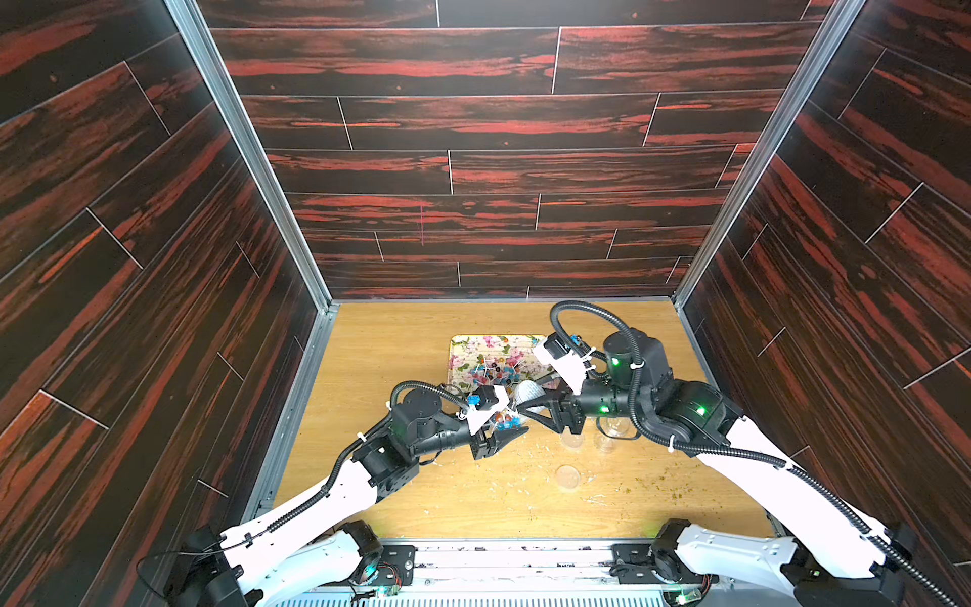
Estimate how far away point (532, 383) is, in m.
0.62
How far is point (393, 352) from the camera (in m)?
1.10
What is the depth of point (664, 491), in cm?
84.4
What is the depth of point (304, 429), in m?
0.95
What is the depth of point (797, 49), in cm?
73.0
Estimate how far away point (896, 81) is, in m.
0.60
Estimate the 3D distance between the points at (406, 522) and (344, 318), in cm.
66.5
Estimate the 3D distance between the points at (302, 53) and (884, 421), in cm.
124.6
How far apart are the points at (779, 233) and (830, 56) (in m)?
0.33
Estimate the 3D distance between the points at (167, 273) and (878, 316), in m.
1.22
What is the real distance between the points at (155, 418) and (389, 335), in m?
0.60
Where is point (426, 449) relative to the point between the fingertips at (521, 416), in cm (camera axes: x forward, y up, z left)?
-7.5, -3.7, 16.0
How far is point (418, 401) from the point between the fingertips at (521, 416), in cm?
20.7
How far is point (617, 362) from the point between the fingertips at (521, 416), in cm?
25.1
